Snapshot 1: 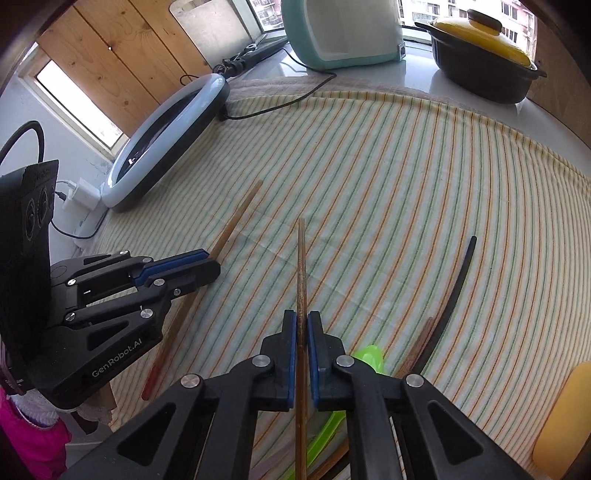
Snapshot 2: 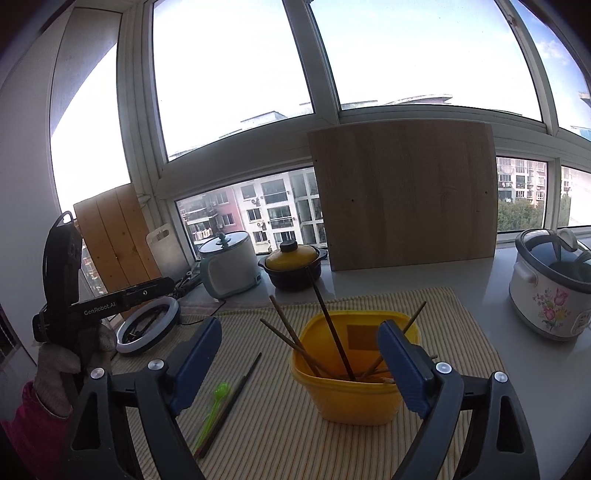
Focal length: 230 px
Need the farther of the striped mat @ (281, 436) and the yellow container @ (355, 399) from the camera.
the striped mat
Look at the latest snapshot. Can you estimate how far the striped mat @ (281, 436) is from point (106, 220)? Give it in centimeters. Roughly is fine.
77 centimetres
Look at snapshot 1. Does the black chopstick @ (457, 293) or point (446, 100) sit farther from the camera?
point (446, 100)
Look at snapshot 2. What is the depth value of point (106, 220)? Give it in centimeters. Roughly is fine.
54 centimetres
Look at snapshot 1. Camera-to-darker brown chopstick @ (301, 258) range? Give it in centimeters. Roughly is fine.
15 centimetres
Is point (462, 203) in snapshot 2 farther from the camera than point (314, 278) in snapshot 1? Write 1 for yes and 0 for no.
1
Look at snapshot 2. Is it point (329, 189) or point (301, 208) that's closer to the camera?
point (329, 189)
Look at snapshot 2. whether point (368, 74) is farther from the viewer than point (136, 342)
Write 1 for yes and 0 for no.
1
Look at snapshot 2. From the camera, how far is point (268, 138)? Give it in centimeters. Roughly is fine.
60 centimetres
